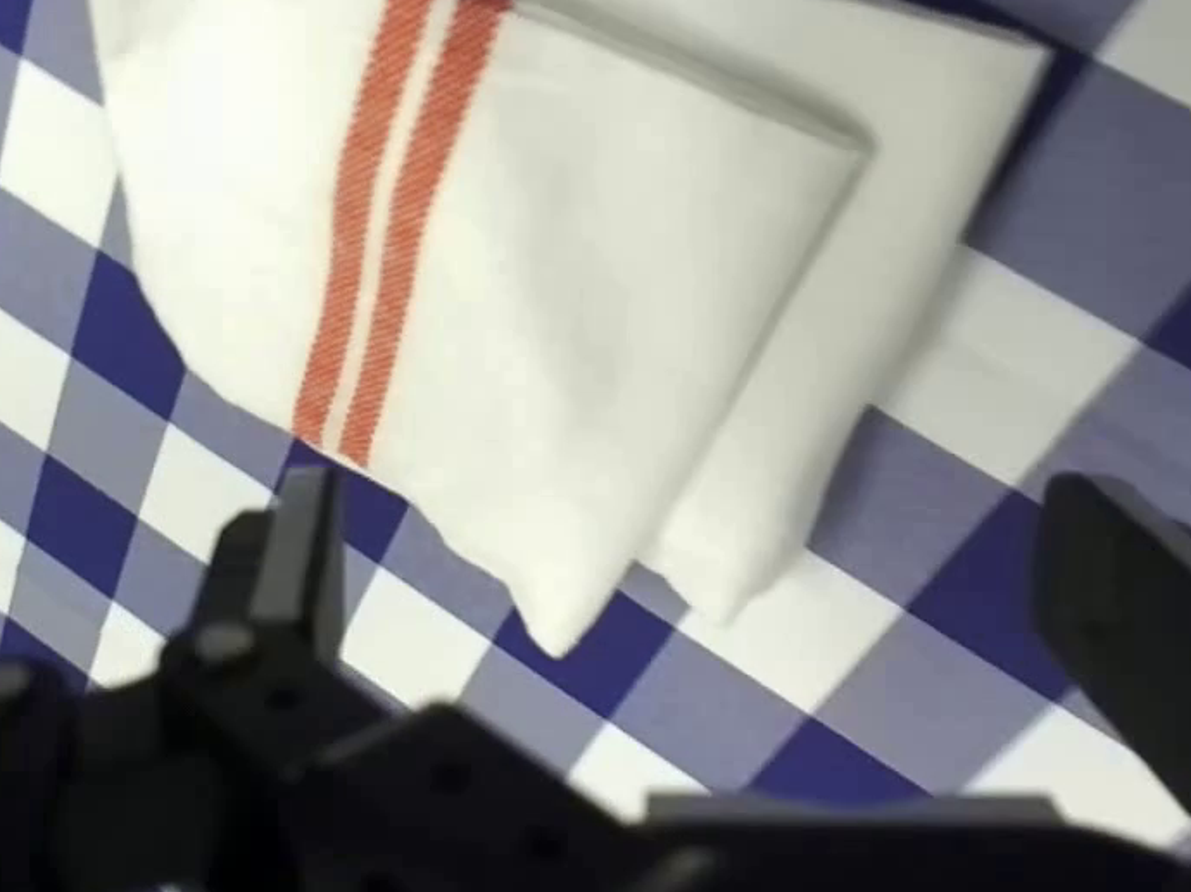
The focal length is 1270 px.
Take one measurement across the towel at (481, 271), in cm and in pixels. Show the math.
Physical size ≈ 18.0 cm
Edge pixels: (101, 67), (730, 405)
Apparent size = √((730 - 101)² + (405 - 67)²) = 714 px
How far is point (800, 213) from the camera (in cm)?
27.2
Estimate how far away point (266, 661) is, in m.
0.11
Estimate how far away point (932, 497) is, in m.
0.30
